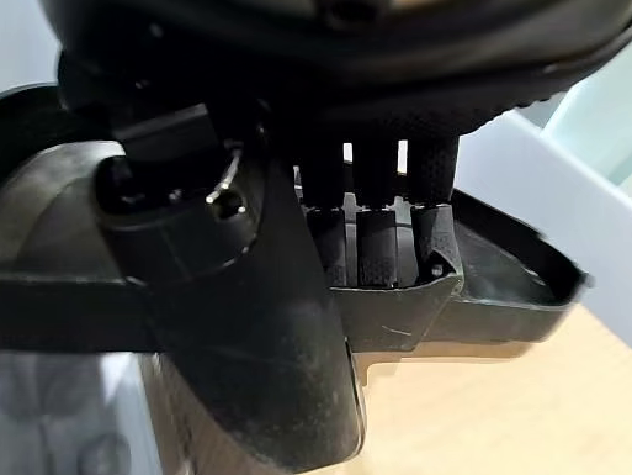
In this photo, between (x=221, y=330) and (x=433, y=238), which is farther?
(x=433, y=238)

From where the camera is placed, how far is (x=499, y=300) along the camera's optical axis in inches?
5.56

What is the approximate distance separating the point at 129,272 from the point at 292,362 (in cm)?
3.5

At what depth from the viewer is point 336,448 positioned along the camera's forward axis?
95 mm

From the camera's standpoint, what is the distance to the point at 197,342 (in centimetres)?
7.0

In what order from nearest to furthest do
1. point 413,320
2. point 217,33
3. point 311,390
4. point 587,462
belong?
point 217,33 → point 311,390 → point 413,320 → point 587,462

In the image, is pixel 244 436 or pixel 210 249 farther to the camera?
pixel 244 436

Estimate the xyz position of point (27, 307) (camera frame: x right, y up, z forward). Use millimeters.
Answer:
(-67, -16, 90)

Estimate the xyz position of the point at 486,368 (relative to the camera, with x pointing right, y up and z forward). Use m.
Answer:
(0.074, -0.057, 0.158)

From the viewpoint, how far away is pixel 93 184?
0.062 m

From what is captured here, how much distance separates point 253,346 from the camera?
0.071m

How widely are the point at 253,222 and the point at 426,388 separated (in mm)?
116

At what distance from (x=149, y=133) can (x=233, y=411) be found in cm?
5.9

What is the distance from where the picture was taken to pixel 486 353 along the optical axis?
16.3 centimetres

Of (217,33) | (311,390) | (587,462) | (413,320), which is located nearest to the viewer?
(217,33)

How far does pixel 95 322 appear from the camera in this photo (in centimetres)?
9.3

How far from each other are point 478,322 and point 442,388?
0.100ft

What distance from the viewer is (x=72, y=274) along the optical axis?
96 millimetres

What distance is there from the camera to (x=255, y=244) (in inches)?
2.48

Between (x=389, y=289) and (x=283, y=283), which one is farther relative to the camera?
(x=389, y=289)

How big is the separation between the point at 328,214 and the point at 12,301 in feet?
0.271

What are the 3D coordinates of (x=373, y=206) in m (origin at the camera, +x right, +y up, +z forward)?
(0.019, 0.010, 0.119)

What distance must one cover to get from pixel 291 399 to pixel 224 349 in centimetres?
2.1
